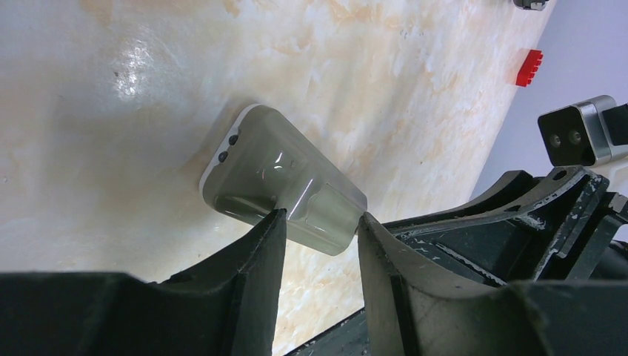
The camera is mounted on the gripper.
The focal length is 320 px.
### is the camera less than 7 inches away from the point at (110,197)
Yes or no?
Yes.

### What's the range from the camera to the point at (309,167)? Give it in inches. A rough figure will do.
Approx. 6 inches.

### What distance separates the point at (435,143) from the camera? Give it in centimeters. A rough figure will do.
Approx. 37 centimeters.

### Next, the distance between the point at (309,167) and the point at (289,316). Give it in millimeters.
Approx. 143 millimeters.

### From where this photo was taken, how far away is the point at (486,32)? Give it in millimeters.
Approx. 360 millimeters.

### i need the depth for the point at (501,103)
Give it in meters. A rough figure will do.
Approx. 0.59 meters.

